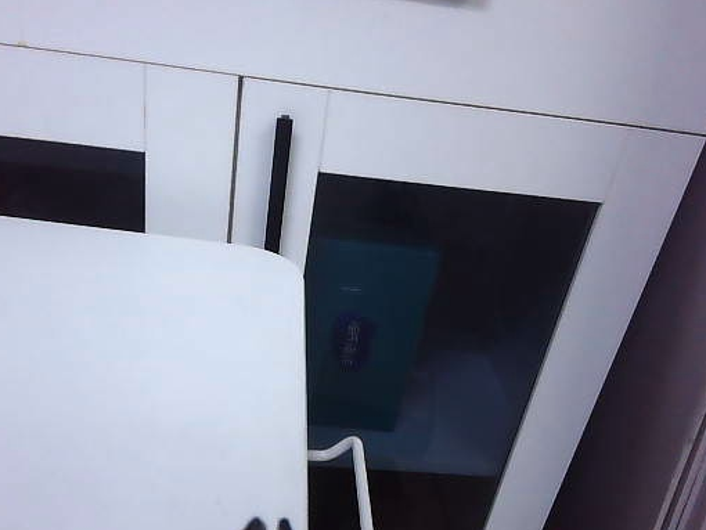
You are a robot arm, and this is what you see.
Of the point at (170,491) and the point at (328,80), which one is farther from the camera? the point at (328,80)
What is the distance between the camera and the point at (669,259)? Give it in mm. approx. 632 mm
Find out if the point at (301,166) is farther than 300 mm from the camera yep
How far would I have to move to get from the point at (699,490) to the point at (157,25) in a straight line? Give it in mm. approx. 613 mm
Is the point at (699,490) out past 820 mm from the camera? nope
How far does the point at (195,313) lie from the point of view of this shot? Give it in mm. approx. 391 mm
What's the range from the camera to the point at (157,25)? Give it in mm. approx. 472 mm
